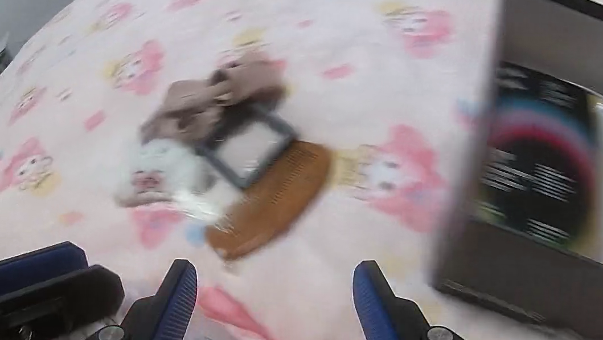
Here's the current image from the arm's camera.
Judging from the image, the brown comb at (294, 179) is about 120 millimetres long.
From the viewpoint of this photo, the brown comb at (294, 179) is 276 millimetres away.
